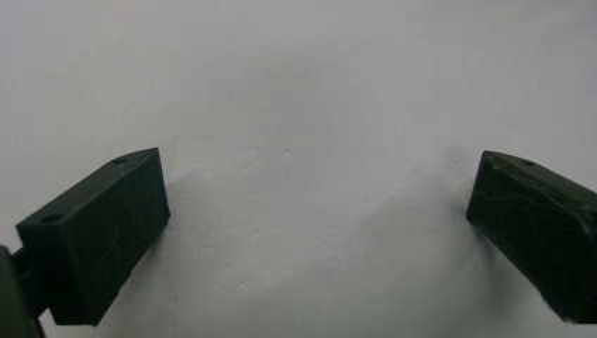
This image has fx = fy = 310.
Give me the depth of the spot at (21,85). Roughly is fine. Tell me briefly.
11 centimetres, roughly.
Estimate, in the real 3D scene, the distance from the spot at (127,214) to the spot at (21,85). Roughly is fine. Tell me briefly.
~9 centimetres
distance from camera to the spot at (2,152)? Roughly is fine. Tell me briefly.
Its depth is about 10 centimetres.
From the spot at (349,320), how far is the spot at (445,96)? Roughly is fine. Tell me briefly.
It's about 9 centimetres.
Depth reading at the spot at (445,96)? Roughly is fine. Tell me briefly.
The depth is 11 centimetres.
